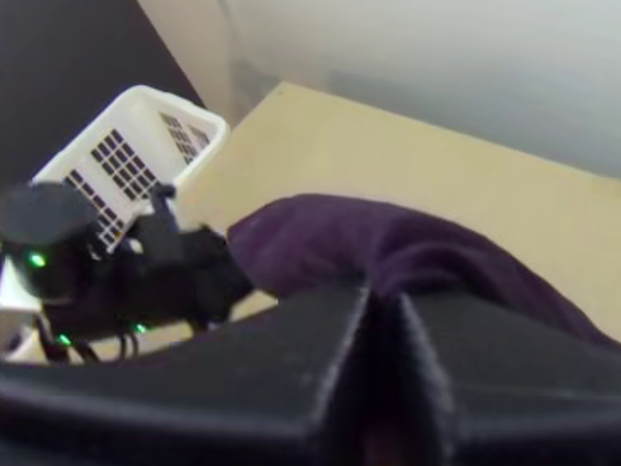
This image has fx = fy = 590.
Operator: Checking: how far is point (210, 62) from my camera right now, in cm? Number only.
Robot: 157.5
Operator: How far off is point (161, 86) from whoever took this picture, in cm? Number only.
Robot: 181.9
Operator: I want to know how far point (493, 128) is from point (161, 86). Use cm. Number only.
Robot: 124.6
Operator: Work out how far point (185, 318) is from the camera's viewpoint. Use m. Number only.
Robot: 0.416
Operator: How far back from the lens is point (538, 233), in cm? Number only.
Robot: 60.6
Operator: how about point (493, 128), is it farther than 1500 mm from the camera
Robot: No
